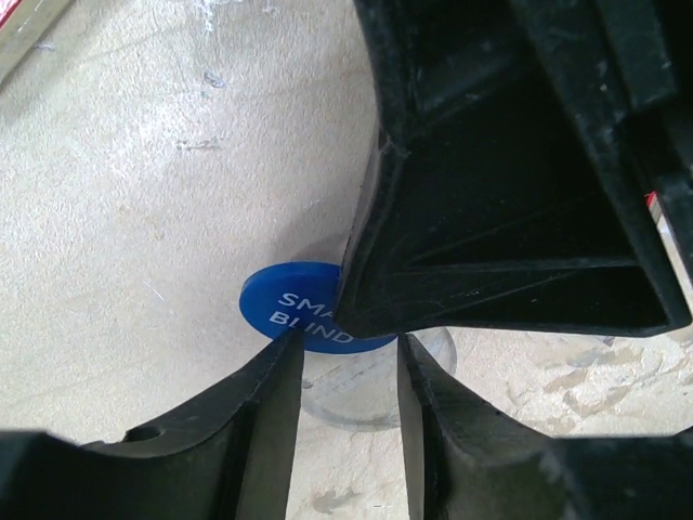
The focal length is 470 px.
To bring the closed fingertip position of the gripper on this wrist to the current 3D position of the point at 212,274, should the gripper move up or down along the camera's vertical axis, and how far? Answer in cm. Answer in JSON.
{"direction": "up", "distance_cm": 2.1}

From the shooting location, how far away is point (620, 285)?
8.6 centimetres

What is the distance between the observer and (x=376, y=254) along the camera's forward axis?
0.313 feet

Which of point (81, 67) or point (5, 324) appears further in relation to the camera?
point (5, 324)

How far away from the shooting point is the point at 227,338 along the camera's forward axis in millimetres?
172

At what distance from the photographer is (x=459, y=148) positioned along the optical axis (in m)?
0.067

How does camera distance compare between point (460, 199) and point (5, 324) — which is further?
point (5, 324)

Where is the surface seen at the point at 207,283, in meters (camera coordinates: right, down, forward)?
(-0.047, 0.008, 0.161)

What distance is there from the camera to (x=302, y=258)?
158 mm

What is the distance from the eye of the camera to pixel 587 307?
0.090 meters

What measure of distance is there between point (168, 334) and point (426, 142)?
13.5cm

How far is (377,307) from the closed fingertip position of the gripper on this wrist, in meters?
0.036

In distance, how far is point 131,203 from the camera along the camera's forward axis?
0.147 meters

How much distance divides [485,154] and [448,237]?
2.3 centimetres

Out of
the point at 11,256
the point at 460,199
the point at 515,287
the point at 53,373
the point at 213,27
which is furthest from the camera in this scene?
the point at 53,373

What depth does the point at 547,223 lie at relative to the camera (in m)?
0.078

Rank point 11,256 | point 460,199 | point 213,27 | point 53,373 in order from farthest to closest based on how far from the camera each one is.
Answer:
point 53,373, point 11,256, point 213,27, point 460,199

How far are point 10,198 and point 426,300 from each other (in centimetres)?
12.8

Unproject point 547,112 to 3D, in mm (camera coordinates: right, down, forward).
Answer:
(27, -20, 60)

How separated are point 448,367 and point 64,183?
143 mm

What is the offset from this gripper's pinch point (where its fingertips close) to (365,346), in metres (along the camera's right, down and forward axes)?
(0.005, 0.002, 0.003)

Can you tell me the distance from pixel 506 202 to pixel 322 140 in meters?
0.077

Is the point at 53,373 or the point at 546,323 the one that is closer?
the point at 546,323

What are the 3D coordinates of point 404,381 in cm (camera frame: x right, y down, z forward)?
(1.6, 3.2, 12.2)

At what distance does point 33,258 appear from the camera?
0.507ft

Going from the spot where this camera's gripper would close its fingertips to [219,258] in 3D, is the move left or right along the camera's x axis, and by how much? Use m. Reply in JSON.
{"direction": "left", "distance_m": 0.043}

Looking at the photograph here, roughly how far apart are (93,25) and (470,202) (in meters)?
0.112
